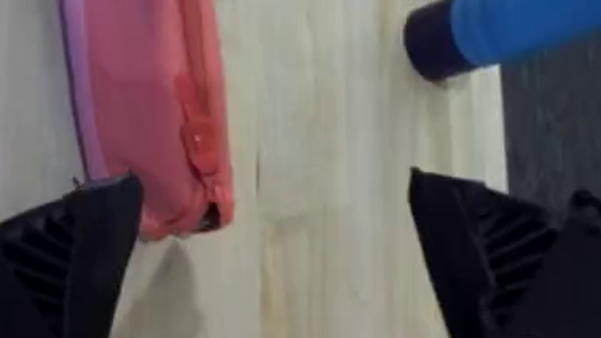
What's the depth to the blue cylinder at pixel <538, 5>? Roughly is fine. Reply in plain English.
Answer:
Roughly 18 inches.
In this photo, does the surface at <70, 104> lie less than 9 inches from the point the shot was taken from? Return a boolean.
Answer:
false
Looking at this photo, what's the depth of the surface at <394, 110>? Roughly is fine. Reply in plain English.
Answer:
The surface at <394, 110> sits about 21 inches away.
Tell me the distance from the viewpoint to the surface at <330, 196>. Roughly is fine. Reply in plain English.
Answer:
Estimated at 19 inches.
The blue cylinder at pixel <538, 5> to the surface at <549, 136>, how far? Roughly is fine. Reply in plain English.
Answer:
roughly 78 inches
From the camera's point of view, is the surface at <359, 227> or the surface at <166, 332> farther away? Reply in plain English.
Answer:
The surface at <359, 227> is farther.
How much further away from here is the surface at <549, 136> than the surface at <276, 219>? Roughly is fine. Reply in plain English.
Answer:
I'd say 72 inches.
